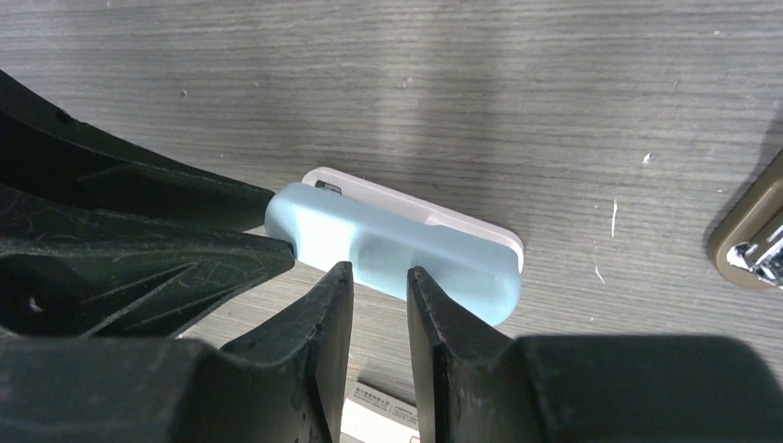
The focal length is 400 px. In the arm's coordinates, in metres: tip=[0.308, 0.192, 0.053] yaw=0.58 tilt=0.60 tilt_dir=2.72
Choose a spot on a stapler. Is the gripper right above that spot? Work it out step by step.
Stapler: pixel (407, 249)
Where the gripper would land: (382, 270)
Gap right in the image ≈ 0.009 m
Gap up in the image ≈ 0.011 m
Image right, in the arm's axes = (cos(yaw), sin(yaw)) = (cos(0.58), sin(0.58)) = (0.836, 0.548)
Image up, in the arm's axes = (-sin(yaw), cos(yaw)) = (-0.548, 0.836)
Move = gap right × image right + gap up × image up = 0.009 × (0.836, 0.548) + 0.011 × (-0.548, 0.836) = (0.001, 0.014) m
Goal = tip + move = (0.308, 0.192) + (0.001, 0.014) = (0.309, 0.206) m
Length of the move = √(0.001² + 0.014²) = 0.014 m
Lined up (within 0.02 m)? 0.014 < 0.02, so yes
